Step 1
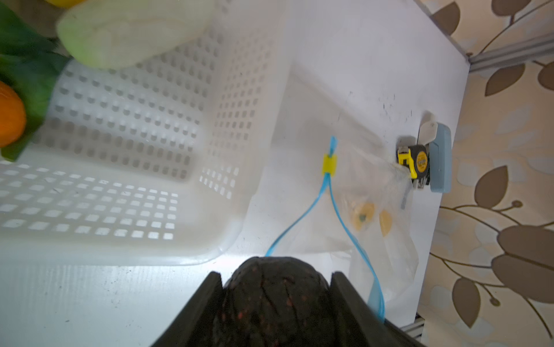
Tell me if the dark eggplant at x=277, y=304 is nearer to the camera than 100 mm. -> yes
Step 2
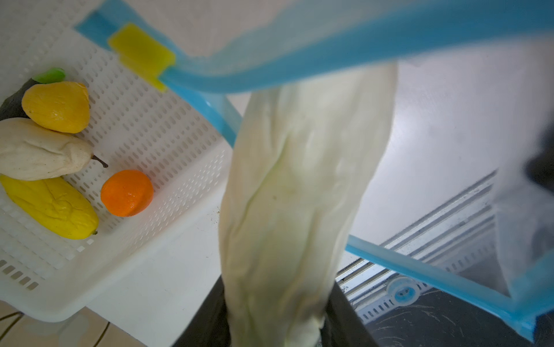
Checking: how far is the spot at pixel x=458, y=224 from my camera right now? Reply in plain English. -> The camera sees the spot at pixel x=458, y=224 at a depth of 305 mm.
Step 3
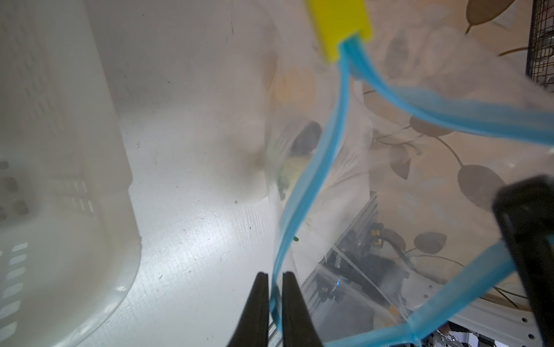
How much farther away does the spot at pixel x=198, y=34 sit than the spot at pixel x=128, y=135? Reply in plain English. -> From the viewpoint, the spot at pixel x=198, y=34 is farther than the spot at pixel x=128, y=135 by approximately 42 mm.
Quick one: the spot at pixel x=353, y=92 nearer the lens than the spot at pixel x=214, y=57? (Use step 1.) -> no
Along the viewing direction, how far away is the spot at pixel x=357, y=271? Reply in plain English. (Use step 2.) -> The range from the camera to the spot at pixel x=357, y=271 is 342 mm.
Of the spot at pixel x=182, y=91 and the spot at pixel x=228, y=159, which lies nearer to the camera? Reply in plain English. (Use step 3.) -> Of the spot at pixel x=182, y=91 and the spot at pixel x=228, y=159, nearest the camera position is the spot at pixel x=182, y=91.
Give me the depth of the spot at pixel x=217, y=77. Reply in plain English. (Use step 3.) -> Along the camera's viewing axis, the spot at pixel x=217, y=77 is 242 mm out.
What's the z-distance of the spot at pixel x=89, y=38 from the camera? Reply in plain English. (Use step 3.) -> The z-distance from the camera to the spot at pixel x=89, y=38 is 159 mm.
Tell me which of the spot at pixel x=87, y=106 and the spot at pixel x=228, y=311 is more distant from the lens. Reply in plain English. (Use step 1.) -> For the spot at pixel x=87, y=106 versus the spot at pixel x=228, y=311, the deeper object is the spot at pixel x=87, y=106.
